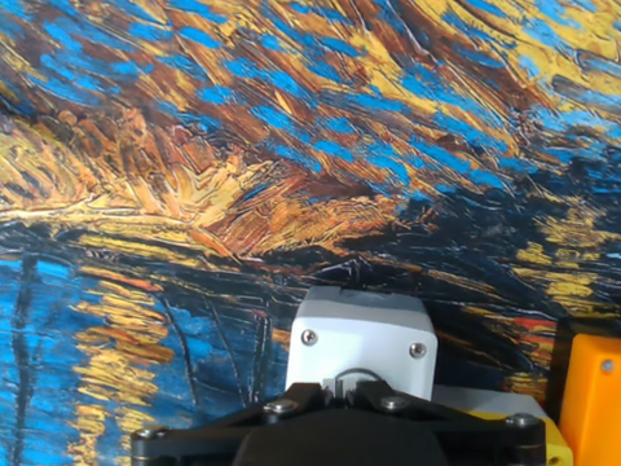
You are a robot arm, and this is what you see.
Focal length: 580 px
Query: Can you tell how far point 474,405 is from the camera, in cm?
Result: 32.1 cm
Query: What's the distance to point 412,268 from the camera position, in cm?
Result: 34.0 cm
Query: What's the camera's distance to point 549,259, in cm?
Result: 33.1 cm
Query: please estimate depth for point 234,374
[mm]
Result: 358 mm
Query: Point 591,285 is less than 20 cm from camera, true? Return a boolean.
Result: false
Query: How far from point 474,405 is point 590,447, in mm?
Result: 63 mm
